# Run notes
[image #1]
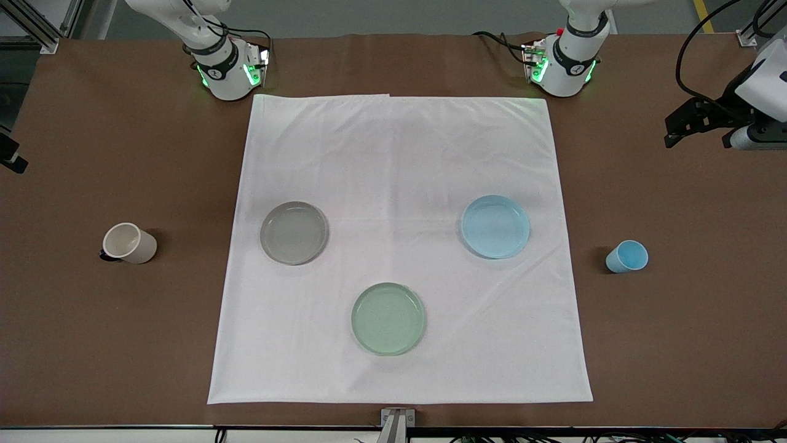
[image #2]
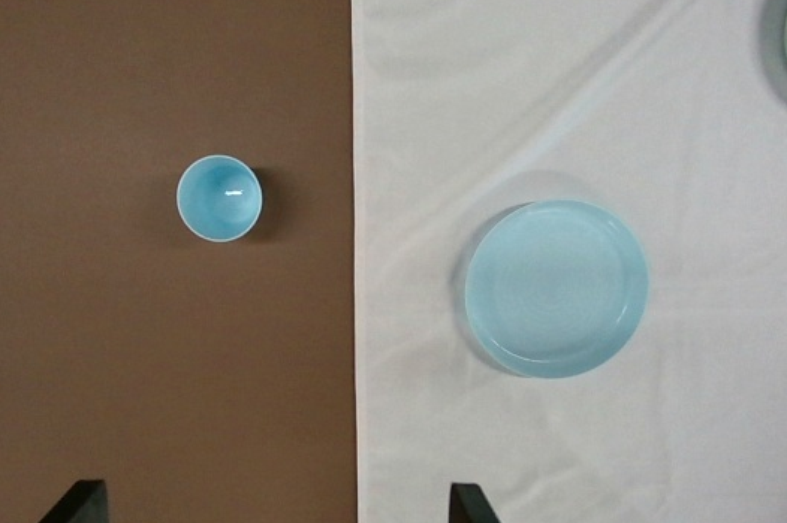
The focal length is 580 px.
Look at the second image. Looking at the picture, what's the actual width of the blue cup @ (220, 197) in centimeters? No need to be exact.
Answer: Around 8 centimetres across.
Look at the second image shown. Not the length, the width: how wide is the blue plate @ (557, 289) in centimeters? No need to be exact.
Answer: I'd estimate 18 centimetres.
